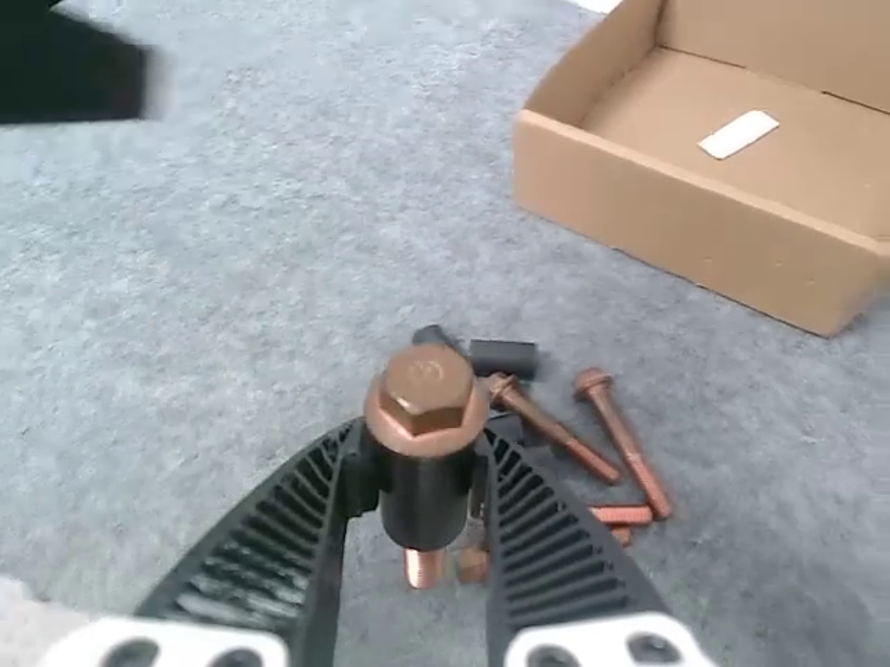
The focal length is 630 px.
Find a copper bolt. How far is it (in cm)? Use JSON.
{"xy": [505, 392], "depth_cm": 30.1}
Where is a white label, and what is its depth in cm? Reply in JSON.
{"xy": [740, 132], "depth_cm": 39.3}
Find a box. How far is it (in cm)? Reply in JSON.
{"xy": [776, 225], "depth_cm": 28.0}
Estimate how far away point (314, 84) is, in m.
0.46
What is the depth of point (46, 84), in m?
0.08
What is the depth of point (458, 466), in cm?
11.7
